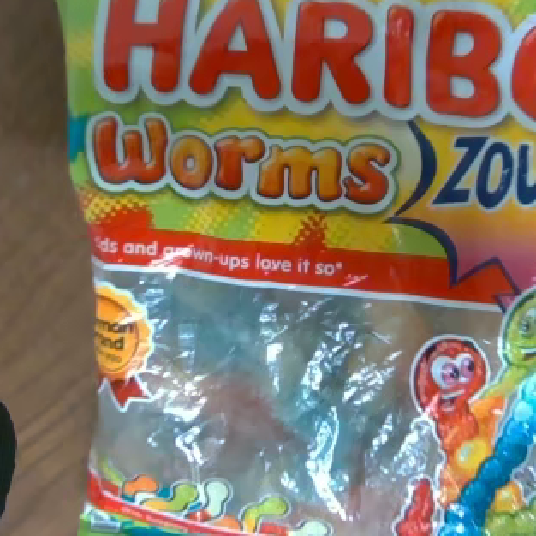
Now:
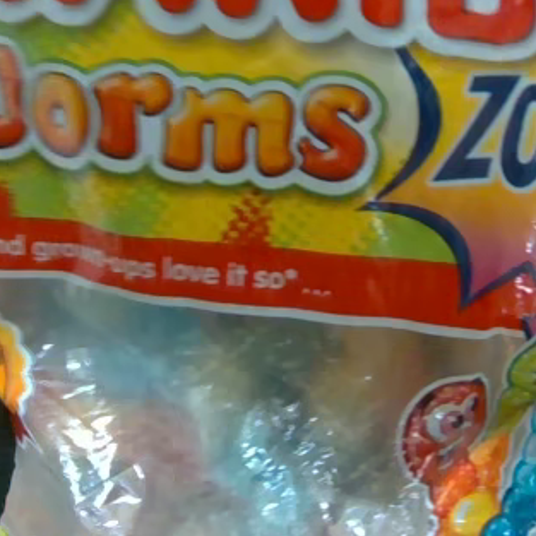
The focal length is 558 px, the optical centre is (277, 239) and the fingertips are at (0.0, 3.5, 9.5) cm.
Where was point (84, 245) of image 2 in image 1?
[199, 248]
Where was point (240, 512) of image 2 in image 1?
[301, 440]
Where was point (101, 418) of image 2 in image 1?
[198, 376]
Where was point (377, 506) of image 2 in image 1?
[397, 432]
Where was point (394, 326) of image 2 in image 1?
[408, 299]
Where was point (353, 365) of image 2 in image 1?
[381, 326]
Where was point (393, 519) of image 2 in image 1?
[409, 446]
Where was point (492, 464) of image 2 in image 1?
[489, 419]
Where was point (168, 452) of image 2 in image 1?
[247, 399]
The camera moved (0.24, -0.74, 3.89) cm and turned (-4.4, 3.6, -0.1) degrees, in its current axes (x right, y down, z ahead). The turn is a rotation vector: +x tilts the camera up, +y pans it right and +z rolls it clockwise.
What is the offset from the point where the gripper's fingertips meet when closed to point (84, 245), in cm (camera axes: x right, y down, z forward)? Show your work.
Same point in image 1: (199, 248)
Lens distortion: small
Corrected for the turn = (199, 248) rotated by (4.4, -3.6, 0.1) degrees = (163, 205)
Disparity in x = 163 - 84 = 79 px
Pixels from centre = 163 - 277 = -114 px
Depth = (focal length * move right - pixels from centre * move ahead) / disparity = (558 * 0.24 - (-114) * 3.89) / 79 = (133.92 - (-443.46)) / 79 = 577.38 / 79 = 7.3 cm
Right of the camera = (x - centre x) * depth / focal length = (84 - 277) * 7.3 / 558 = -2.5 cm
Down from the camera = (y - centre y) * depth / focal length = (245 - 239) * 7.3 / 558 = 0.1 cm
Offset = (right, down, depth) - fingertips = (-2.5, 0.1, 7.3) - (0.0, 3.5, 9.5) = (-2.5, -3.4, -2.2) cm
Would the fingertips close on that exact spot? no
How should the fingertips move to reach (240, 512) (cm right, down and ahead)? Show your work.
Same point in image 1: (301, 440)
Lens distortion: small
Corrected for the turn = (301, 440) rotated by (4.4, -3.6, 0.1) degrees = (265, 393)
Disparity in y = 393 - 512 = -119 px
Pixels from centre = 393 - 239 = 154 px
Depth = (focal length * move down - pixels from centre * move ahead) / disparity = (558 * (-0.74) - 154 * 3.89) / (-119) = (-412.92 - 599.06) / (-119) = -1011.98 / (-119) = 8.5 cm
Right of the camera = (x - centre x) * depth / focal length = (240 - 277) * 8.5 / 558 = -0.6 cm
Down from the camera = (y - centre y) * depth / focal length = (512 - 239) * 8.5 / 558 = 4.2 cm
Offset = (right, down, depth) - fingertips = (-0.6, 4.2, 8.5) - (0.0, 3.5, 9.5) = (-0.6, 0.7, -1.0) cm
Would the fingertips close on that exact spot? yes
